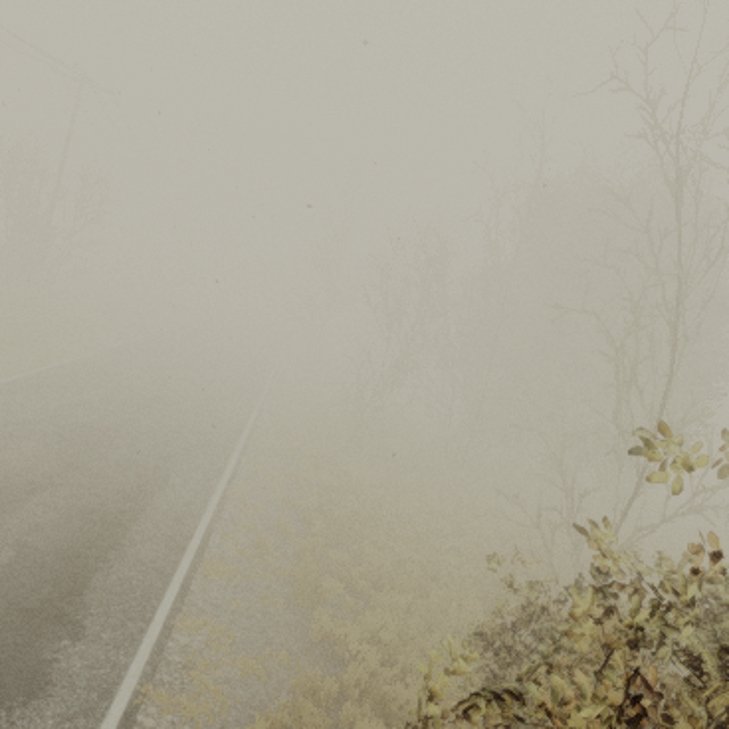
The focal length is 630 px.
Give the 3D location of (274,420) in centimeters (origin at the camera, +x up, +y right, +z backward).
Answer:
(-250, -366, -2686)

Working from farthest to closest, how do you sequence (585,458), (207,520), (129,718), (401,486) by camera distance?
(585,458)
(401,486)
(207,520)
(129,718)

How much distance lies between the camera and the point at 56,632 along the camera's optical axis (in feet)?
29.6

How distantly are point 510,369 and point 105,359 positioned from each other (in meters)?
17.5

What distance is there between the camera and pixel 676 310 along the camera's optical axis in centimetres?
1356

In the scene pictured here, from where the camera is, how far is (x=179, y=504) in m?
14.9

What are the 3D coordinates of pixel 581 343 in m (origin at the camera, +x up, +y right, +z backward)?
(0.87, 10.25, -29.12)

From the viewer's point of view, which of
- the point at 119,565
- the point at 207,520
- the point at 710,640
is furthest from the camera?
the point at 207,520

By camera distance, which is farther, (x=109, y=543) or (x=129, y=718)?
(x=109, y=543)

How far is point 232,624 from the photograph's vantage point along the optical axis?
1070 cm

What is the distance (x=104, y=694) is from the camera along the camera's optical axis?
26.7 ft

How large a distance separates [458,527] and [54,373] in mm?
14886

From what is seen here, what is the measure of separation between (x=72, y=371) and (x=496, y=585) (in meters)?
17.1

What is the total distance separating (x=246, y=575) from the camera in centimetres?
1264

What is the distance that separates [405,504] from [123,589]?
1050 cm

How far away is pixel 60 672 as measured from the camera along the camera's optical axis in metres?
8.28

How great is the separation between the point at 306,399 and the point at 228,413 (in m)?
8.63

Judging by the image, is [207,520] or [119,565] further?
[207,520]

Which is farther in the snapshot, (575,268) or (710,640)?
(575,268)

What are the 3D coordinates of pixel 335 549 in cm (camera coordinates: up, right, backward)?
(-448, -64, -1489)

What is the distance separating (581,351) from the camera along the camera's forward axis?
2989 centimetres
